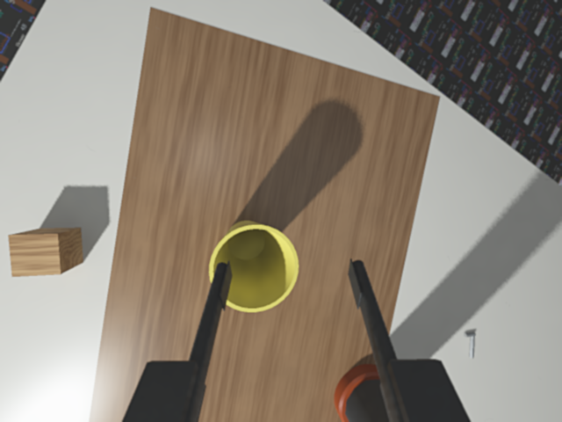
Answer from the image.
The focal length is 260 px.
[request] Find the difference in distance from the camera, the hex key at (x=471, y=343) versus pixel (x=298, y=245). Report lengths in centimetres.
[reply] 6.5
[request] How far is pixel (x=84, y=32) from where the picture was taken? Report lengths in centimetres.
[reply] 27.0
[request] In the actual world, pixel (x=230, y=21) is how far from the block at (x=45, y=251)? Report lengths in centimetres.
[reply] 30.9
